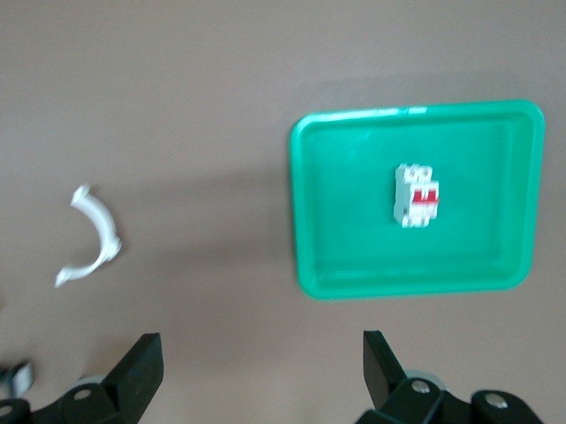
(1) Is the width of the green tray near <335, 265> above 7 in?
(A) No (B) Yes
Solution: B
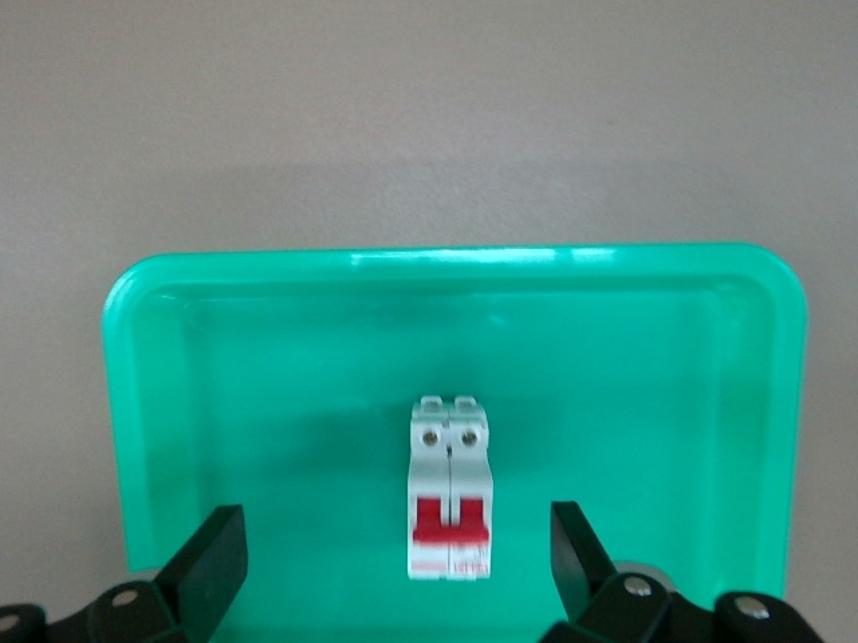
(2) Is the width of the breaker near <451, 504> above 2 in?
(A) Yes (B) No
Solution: B
